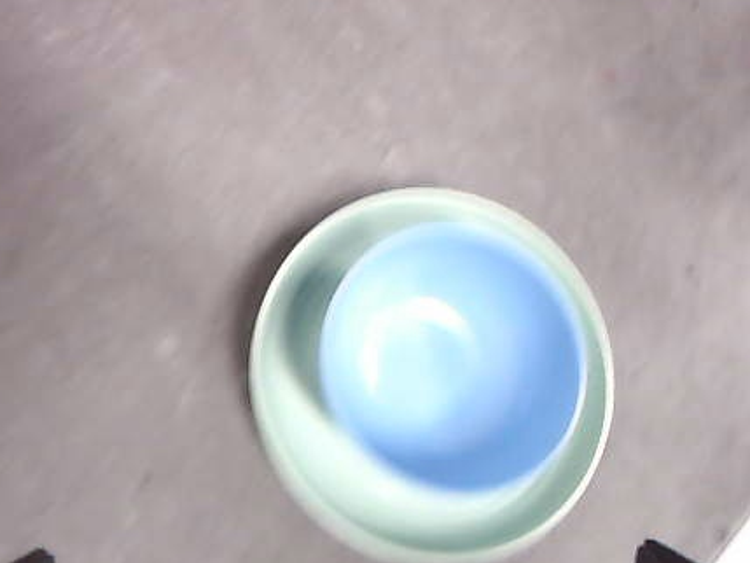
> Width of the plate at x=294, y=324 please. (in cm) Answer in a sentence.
In reality, the plate at x=294, y=324 is 20.2 centimetres wide.
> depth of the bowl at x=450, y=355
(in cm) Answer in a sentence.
The distance between the lens and the bowl at x=450, y=355 is 44.2 centimetres.
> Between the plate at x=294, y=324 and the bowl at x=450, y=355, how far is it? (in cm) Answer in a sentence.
Between the bowl at x=450, y=355 and the plate at x=294, y=324, the distance is 9.0 centimetres.
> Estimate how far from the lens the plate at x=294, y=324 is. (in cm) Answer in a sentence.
The camera sees the plate at x=294, y=324 at a depth of 41.8 centimetres.
